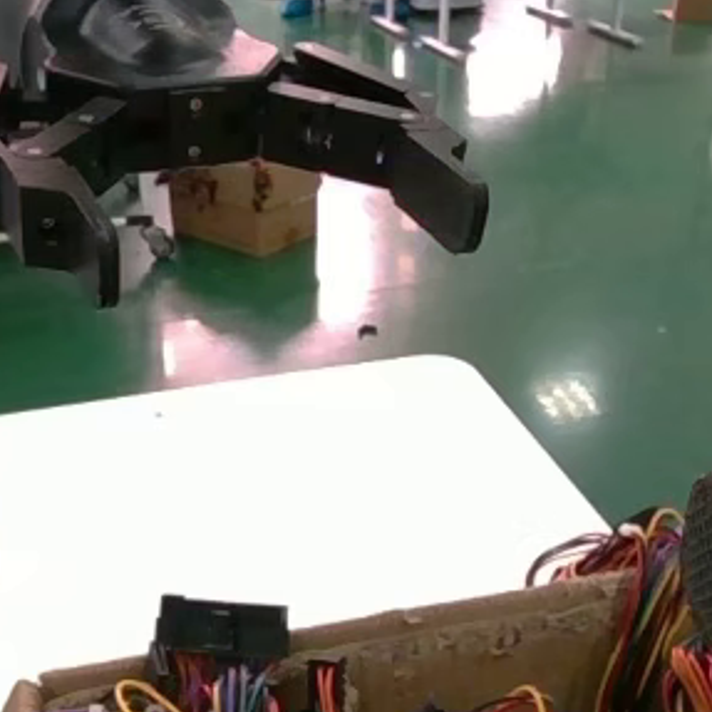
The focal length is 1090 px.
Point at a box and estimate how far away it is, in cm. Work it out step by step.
Location: (244, 207)
Edges: (173, 201), (316, 214)
Apparent size = √((316 − 173)² + (214 − 201)²) = 144 px
True size ≈ 41.6 cm
Depth = focal length × true size ÷ apparent size = 1090 × 41.6 ÷ 144 = 314.9 cm
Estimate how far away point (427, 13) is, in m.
5.137
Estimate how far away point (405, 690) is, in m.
0.433
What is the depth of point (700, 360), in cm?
233.9
